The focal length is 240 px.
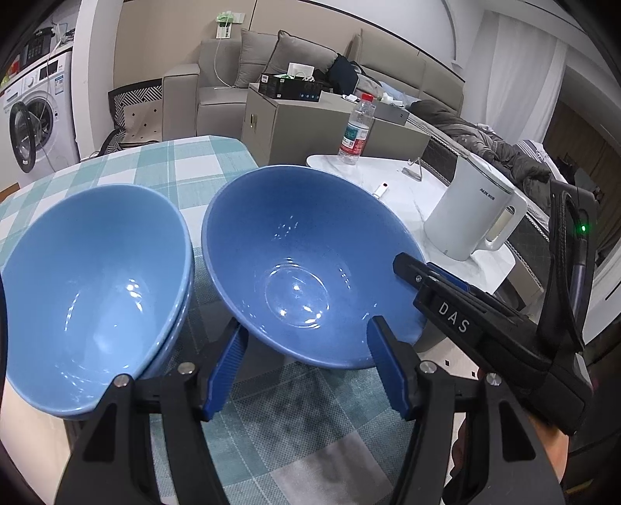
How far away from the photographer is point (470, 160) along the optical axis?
1.282 feet

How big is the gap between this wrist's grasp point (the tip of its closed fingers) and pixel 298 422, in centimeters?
9.5

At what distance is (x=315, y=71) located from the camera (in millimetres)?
1163

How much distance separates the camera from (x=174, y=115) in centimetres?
90.1

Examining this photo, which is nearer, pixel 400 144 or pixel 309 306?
pixel 309 306

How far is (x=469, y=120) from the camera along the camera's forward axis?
7.614 feet

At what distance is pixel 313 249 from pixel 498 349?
0.18 meters

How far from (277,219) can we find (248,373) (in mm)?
136

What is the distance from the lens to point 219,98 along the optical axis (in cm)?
101.8

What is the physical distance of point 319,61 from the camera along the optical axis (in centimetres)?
111.5

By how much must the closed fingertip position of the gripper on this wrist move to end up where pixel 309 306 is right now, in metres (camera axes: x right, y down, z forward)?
(0.001, 0.006, 0.068)

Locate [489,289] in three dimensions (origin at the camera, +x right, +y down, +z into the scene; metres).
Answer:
(0.448, 0.079, 0.463)

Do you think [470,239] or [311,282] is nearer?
[311,282]

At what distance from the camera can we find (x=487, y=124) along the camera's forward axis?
2.10m

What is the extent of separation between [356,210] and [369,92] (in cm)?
143.7

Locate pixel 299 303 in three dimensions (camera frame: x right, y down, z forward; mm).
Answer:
(-8, 38, 198)

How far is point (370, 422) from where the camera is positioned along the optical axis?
16.1cm

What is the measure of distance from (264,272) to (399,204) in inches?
20.12

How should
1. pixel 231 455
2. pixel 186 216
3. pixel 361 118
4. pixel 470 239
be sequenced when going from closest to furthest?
pixel 231 455 → pixel 186 216 → pixel 470 239 → pixel 361 118

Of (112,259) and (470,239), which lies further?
(470,239)

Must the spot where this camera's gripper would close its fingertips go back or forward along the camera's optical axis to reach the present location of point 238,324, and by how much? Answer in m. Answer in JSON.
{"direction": "back", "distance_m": 0.026}

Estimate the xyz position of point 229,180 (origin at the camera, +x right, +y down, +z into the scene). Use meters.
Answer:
(-0.121, -0.120, 0.339)

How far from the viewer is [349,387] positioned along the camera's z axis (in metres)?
0.18

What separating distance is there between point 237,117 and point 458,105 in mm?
3035

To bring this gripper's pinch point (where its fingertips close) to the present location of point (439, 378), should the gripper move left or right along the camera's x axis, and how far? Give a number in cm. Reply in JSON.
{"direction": "right", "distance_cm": 4.4}

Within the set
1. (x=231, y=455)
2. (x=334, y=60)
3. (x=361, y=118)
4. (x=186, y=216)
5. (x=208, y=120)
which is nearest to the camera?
(x=231, y=455)
